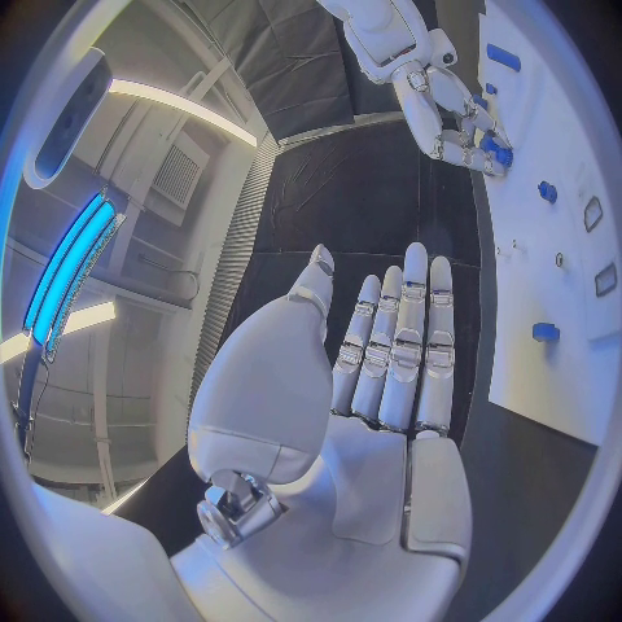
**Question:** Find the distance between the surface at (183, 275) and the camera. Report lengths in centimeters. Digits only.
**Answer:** 172.3

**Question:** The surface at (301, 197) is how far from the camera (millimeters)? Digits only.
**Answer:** 998

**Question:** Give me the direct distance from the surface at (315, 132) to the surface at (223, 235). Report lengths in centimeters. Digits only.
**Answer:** 108.6

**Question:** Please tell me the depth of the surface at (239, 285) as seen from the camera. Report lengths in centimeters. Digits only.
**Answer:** 116.5

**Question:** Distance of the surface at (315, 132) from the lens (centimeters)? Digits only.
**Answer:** 106.8

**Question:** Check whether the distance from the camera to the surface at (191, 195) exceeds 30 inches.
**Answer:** yes

